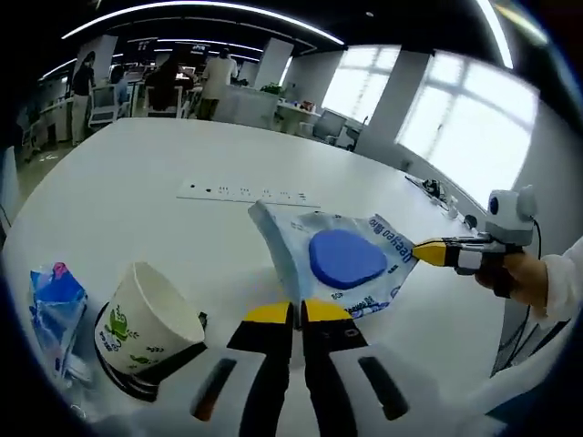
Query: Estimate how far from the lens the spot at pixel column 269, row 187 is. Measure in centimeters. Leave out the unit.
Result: 40.2
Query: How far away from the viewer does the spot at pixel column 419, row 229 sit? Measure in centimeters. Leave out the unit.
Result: 52.3
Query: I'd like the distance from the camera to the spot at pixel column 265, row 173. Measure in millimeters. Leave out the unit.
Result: 451
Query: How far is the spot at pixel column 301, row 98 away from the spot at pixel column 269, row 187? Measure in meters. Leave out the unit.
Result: 5.322
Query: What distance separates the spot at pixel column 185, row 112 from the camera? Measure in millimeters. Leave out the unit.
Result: 1902
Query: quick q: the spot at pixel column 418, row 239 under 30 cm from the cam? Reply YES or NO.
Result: NO.
